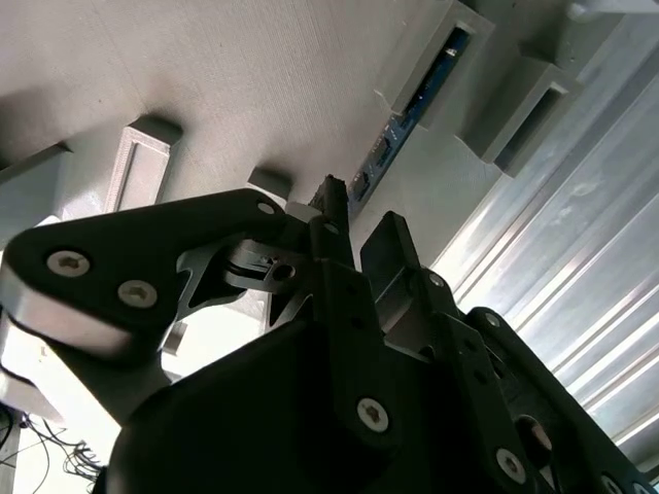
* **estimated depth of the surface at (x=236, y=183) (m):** 0.168
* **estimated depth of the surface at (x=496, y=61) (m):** 0.144
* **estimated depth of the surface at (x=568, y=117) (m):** 0.158
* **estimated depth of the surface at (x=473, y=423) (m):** 0.072
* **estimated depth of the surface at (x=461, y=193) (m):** 0.171
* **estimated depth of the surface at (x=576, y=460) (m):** 0.084
